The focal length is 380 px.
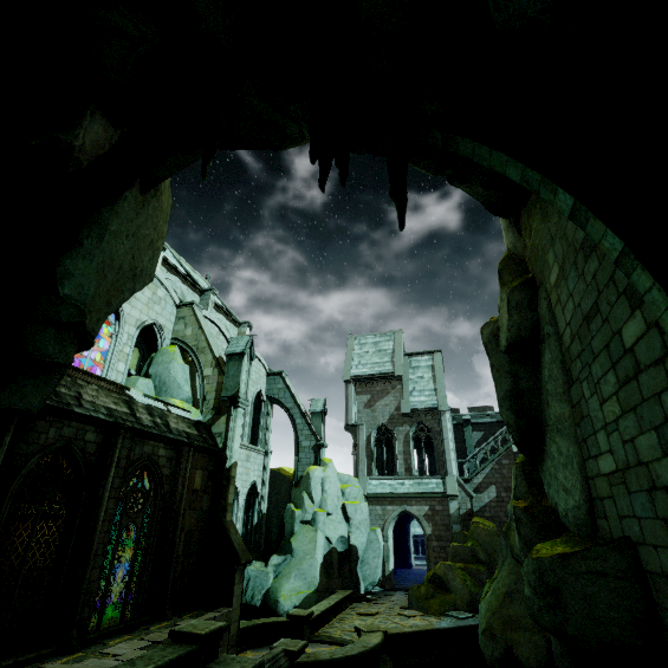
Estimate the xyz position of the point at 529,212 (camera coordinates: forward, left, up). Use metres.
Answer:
(11.91, -6.07, 3.79)

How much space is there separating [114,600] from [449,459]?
23515mm

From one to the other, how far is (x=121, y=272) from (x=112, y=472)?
6150mm

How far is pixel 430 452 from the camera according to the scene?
4021cm

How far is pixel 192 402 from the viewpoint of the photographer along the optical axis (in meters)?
18.6

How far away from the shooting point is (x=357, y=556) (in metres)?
24.7

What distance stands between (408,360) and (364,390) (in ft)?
18.0

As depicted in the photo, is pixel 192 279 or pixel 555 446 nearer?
pixel 555 446

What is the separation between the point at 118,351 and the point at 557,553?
57.7ft

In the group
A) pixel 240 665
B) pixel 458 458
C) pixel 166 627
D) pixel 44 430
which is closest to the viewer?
pixel 240 665

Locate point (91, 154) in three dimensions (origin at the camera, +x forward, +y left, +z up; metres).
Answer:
(8.35, 5.39, 3.98)

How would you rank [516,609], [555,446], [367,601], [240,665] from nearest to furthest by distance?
[240,665] → [555,446] → [516,609] → [367,601]

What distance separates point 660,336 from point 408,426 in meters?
27.2

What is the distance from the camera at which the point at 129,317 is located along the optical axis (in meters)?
18.0

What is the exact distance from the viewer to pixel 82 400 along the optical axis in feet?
37.0

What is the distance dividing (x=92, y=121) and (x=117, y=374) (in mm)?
11770

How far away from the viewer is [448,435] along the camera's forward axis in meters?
30.2

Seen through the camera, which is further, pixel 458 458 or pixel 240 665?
pixel 458 458

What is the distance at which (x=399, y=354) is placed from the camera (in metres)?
35.1

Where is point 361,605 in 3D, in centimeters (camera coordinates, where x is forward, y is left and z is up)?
(2191, -155, -1583)

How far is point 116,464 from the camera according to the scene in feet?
37.7

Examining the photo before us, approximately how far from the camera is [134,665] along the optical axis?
6.83 meters

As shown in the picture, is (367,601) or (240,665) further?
(367,601)
